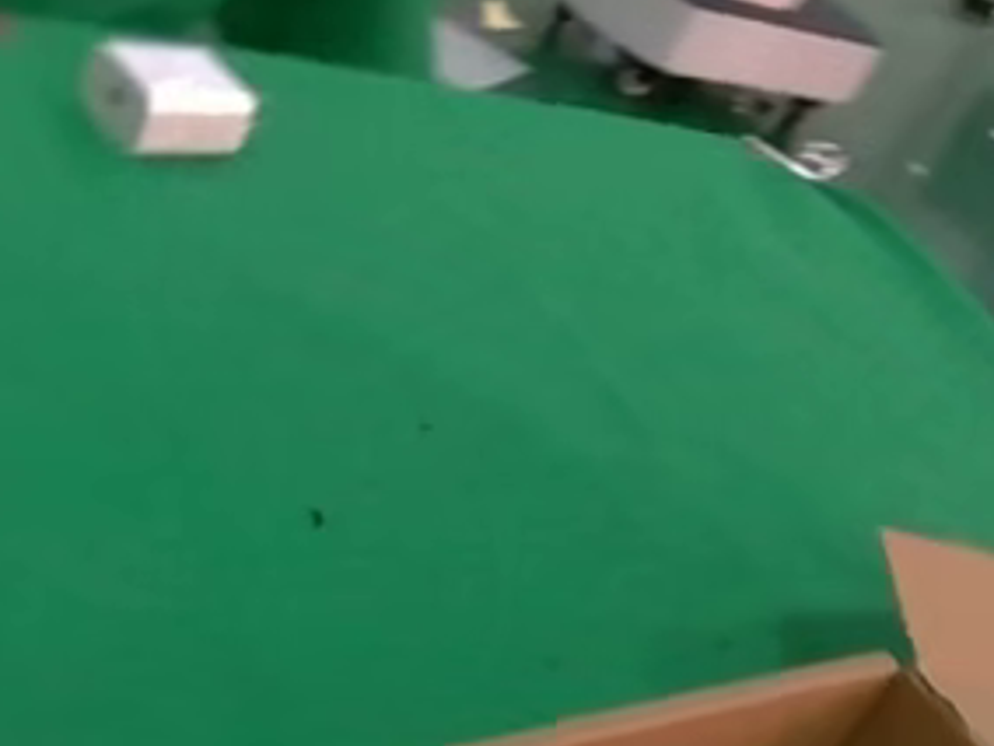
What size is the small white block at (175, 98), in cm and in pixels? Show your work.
True span ≈ 7.1 cm
Opposite edges: (82, 98), (257, 98)
Apparent span = 257 - 82 = 175 px
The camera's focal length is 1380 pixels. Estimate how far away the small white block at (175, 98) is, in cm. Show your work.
Distance from the camera = focal length × true span / apparent span = 1380 × 7.1 / 175 = 56.0 cm
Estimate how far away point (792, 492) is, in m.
0.521
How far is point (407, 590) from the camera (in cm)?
39.9
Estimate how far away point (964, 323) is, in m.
0.705
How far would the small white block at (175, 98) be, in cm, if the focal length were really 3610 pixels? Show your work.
Distance from the camera = focal length × true span / apparent span = 3610 × 7.1 / 175 = 146.5 cm
